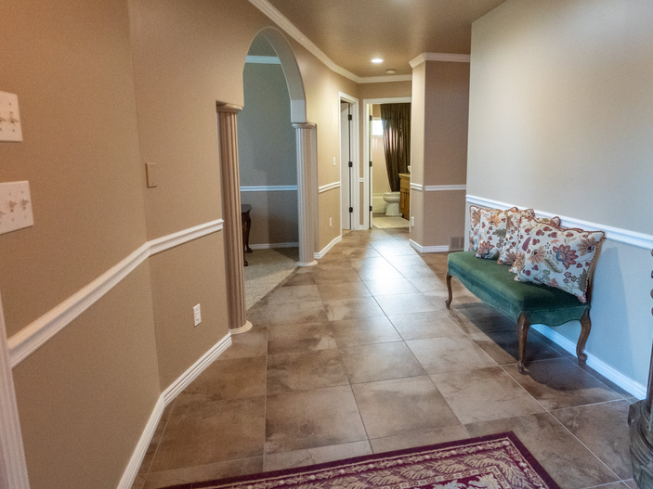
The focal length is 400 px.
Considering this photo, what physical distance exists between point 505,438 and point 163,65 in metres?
2.42

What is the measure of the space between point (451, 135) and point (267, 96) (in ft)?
8.18

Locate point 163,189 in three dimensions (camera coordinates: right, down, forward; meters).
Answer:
(-0.81, -0.29, 2.11)

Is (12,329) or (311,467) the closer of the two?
(12,329)

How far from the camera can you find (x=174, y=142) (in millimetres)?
2165

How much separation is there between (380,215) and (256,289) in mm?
5121

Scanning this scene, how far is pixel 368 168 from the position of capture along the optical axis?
6766mm

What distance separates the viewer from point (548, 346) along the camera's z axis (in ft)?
8.84

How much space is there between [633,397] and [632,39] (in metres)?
1.91

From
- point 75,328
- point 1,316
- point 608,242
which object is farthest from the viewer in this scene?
point 608,242

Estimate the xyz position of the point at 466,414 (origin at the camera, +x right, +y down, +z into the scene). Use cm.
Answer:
(72, 85, 204)

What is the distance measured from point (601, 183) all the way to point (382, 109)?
665cm

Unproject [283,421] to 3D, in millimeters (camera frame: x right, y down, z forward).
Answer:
(-195, 870, 2102)

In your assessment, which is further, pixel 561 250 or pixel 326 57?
pixel 326 57

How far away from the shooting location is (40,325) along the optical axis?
1182 mm

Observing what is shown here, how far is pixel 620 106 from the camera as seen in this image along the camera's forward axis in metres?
1.98

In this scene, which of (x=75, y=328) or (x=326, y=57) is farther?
(x=326, y=57)

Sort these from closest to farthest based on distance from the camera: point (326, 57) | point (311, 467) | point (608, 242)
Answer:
point (311, 467) < point (608, 242) < point (326, 57)

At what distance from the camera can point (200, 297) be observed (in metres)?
2.58

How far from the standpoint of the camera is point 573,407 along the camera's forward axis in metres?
2.02

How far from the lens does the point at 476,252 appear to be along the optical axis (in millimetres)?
3071

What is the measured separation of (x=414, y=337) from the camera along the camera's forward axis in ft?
9.45

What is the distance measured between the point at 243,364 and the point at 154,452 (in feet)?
2.54
